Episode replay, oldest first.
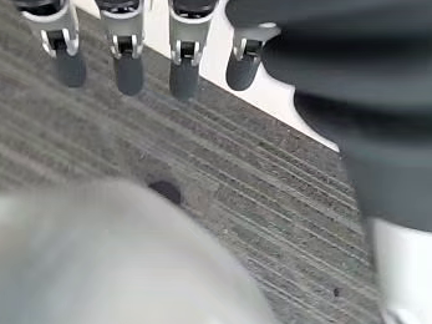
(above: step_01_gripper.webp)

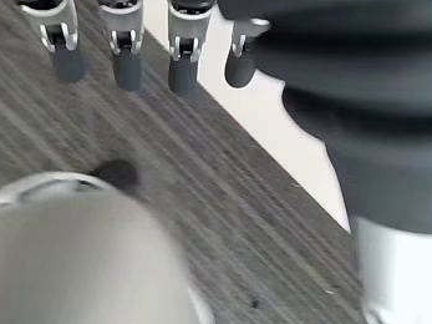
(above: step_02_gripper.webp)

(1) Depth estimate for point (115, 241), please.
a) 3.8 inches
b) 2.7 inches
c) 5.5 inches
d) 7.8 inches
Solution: d
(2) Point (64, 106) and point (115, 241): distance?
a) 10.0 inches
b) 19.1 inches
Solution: b
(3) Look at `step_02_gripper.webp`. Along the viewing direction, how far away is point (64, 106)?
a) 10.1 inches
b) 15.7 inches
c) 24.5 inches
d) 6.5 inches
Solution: c
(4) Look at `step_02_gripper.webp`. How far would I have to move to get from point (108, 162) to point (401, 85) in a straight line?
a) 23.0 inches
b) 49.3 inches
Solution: a
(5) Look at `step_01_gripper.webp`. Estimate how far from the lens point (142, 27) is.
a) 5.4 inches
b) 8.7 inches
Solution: a
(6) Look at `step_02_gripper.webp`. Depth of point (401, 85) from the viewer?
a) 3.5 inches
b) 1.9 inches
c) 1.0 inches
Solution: a
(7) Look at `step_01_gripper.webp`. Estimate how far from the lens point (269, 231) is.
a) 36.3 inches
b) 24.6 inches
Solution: b
